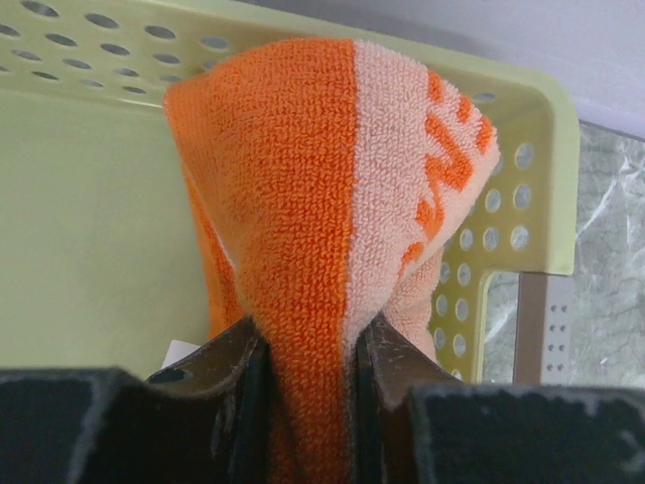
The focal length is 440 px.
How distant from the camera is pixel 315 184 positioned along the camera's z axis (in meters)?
0.100

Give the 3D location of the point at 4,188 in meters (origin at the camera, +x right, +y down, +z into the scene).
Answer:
(-0.123, -0.021, 0.173)

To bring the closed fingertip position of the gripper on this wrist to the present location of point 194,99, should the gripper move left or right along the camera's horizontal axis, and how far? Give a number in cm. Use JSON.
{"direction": "left", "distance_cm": 3.4}

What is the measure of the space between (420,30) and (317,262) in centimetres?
13.6

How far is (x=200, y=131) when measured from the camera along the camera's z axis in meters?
0.114

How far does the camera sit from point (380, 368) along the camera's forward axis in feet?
0.257

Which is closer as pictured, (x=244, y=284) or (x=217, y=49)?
(x=244, y=284)

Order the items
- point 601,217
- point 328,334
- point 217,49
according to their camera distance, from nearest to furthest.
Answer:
point 328,334
point 217,49
point 601,217

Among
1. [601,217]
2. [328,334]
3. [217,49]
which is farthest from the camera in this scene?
[601,217]

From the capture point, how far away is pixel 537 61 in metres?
0.193

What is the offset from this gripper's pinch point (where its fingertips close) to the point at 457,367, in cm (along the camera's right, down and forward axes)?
(5.1, 3.0, 1.5)

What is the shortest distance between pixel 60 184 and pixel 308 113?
12.5 centimetres

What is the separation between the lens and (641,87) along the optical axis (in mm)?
202

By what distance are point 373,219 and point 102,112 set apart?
13.7 centimetres

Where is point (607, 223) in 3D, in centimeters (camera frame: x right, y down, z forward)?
(16.1, -1.0, 23.6)

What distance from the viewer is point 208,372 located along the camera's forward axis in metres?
0.078

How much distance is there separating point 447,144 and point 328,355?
0.205 feet

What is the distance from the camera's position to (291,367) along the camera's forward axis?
3.18 inches

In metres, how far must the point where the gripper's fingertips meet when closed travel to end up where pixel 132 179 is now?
0.096

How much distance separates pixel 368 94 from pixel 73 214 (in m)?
0.135

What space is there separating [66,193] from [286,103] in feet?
0.392

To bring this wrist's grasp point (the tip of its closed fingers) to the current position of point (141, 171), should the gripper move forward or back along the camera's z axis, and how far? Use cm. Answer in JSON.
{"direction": "forward", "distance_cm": 3.4}

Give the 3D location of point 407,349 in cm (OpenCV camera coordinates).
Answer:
(1.8, 2.3, 9.2)

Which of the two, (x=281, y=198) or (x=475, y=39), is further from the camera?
(x=475, y=39)

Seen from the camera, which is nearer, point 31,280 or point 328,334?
point 328,334

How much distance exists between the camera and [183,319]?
186mm

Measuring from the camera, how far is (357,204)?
10.1cm
